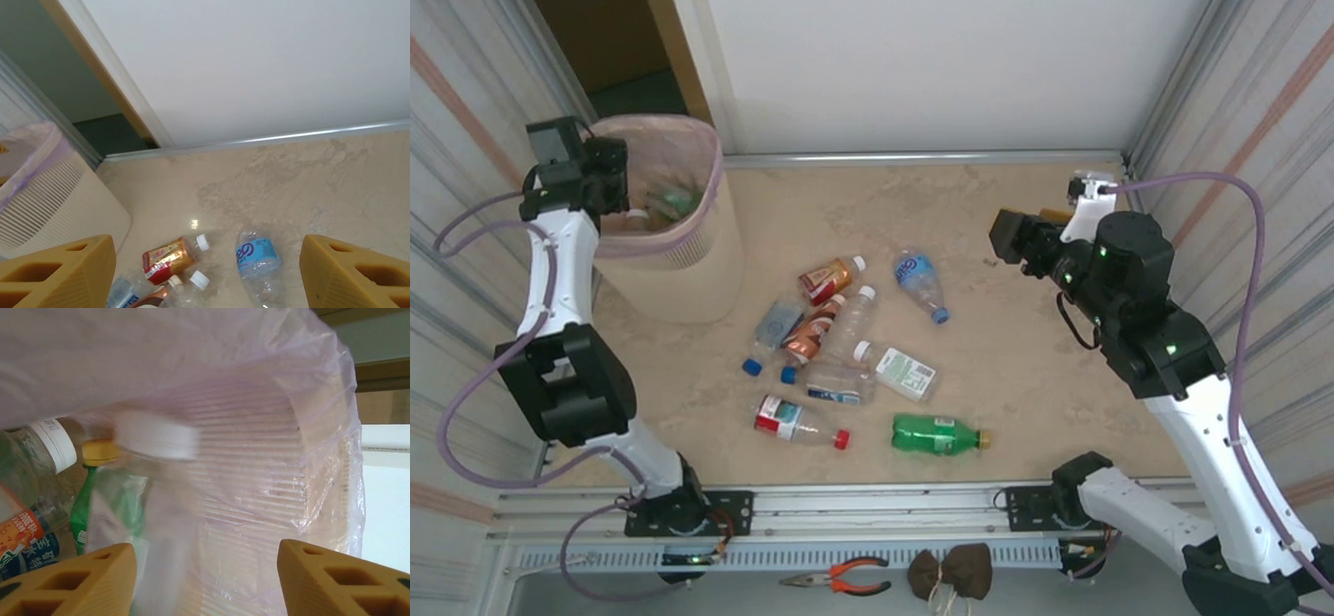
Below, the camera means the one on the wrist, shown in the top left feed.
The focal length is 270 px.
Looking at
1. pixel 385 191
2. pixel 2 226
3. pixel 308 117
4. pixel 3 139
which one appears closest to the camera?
pixel 2 226

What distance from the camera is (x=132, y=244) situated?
0.636m

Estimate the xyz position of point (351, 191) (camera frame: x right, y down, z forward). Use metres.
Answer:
(0.279, 0.070, 0.505)

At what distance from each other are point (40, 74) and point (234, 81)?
3.046 metres

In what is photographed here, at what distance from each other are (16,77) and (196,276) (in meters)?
0.760

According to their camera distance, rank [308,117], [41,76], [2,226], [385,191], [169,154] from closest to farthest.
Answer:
[2,226] < [385,191] < [308,117] < [169,154] < [41,76]

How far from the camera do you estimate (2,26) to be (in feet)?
8.520

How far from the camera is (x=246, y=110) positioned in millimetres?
753

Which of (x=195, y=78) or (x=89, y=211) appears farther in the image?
(x=195, y=78)

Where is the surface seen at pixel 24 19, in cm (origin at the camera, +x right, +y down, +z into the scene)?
(-170.0, -126.4, 247.7)

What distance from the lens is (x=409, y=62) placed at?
1.777 ft

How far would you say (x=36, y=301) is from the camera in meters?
0.056

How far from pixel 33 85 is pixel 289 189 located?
798 mm

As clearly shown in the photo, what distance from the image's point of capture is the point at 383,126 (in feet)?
1.894

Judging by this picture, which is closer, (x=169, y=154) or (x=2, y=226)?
(x=2, y=226)

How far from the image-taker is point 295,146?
2.117 feet

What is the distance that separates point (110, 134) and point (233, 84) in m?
2.611

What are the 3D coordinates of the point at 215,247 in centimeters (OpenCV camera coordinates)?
(2.2, 18.8, 54.1)

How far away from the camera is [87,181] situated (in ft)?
1.854

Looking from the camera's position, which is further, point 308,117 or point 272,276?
point 308,117

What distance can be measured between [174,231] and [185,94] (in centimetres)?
38.3

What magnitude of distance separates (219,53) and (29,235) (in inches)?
21.47

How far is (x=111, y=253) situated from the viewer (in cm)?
9.3
